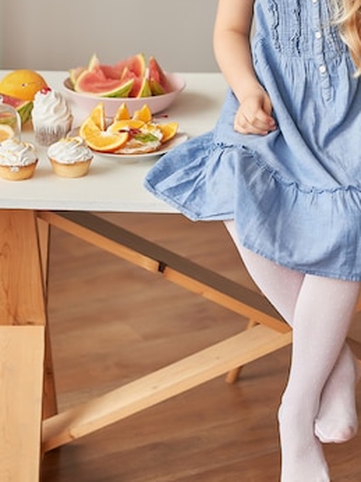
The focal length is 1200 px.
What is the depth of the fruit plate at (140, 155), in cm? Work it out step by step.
Edges: (94, 156), (188, 135)
Physical span ≈ 18.5 cm
Apparent span = √((188 − 94)² + (156 − 135)²) = 96 px
Depth = focal length × physical span / apparent span = 1200 × 18.5 / 96 = 231.2 cm
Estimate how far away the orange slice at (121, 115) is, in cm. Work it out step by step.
Edges: (123, 103), (119, 129)
Physical span ≈ 5.3 cm
Apparent span = √((123 − 119)² + (129 − 103)²) = 26 px
Depth = focal length × physical span / apparent span = 1200 × 5.3 / 26 = 244.6 cm
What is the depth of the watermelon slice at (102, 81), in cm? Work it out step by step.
Edges: (75, 78), (134, 85)
Physical span ≈ 12.8 cm
Apparent span = √((134 − 75)² + (85 − 78)²) = 59 px
Depth = focal length × physical span / apparent span = 1200 × 12.8 / 59 = 260.3 cm
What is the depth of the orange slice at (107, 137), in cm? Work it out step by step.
Edges: (80, 128), (126, 144)
Physical span ≈ 9.3 cm
Apparent span = √((126 − 80)² + (144 − 128)²) = 49 px
Depth = focal length × physical span / apparent span = 1200 × 9.3 / 49 = 227.8 cm
